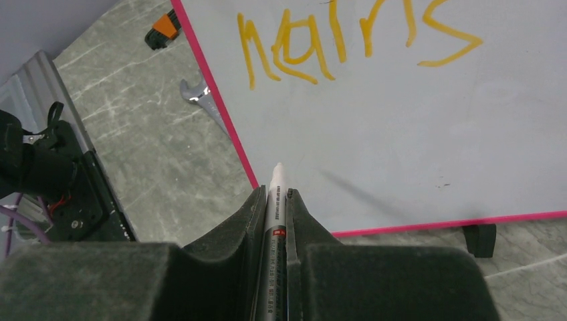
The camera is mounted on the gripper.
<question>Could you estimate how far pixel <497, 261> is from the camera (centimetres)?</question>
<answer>About 24.4cm</answer>
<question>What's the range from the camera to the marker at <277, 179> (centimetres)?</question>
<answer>About 15.8cm</answer>
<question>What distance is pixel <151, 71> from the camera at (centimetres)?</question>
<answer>About 43.8cm</answer>
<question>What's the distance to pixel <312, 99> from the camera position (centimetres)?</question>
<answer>About 20.5cm</answer>
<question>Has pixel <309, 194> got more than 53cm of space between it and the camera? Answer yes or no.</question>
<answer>No</answer>
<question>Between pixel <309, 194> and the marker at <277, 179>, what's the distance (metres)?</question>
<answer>About 0.094m</answer>
